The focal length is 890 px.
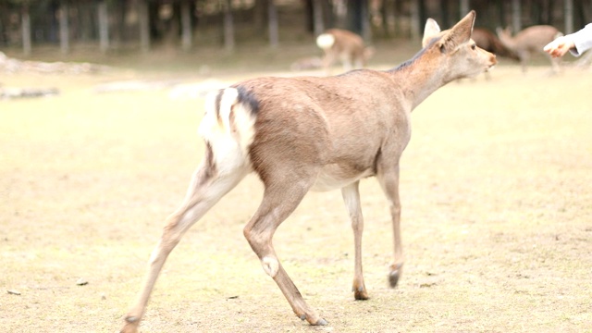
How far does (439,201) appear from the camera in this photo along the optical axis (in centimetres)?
838

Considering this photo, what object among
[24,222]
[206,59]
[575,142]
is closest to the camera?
[24,222]

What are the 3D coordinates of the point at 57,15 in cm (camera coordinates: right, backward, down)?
(-916, -3441, -582)

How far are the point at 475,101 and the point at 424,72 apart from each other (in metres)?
11.1

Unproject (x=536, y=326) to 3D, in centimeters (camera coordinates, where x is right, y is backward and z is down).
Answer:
(126, -468, 83)

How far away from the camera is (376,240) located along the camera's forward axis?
277 inches

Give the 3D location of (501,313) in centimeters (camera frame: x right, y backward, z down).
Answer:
(114, -496, 81)

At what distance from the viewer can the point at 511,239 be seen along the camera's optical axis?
675 cm

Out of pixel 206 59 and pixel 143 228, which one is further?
pixel 206 59

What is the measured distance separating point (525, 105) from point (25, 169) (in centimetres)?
833

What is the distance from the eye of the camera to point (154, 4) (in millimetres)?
33938

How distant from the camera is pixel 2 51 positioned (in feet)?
109

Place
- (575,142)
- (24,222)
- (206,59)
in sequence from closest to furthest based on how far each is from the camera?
(24,222)
(575,142)
(206,59)

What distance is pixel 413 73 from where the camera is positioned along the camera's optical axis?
5.79 metres

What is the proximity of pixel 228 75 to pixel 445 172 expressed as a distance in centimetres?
1641

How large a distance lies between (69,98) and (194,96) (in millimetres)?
3054

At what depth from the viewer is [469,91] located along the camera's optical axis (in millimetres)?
18562

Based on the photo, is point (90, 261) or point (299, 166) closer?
point (299, 166)

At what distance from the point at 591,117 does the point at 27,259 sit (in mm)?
9038

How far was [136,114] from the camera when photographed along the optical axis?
1669 centimetres

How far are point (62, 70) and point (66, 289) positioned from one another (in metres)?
23.3

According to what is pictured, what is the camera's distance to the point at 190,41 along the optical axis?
1302 inches
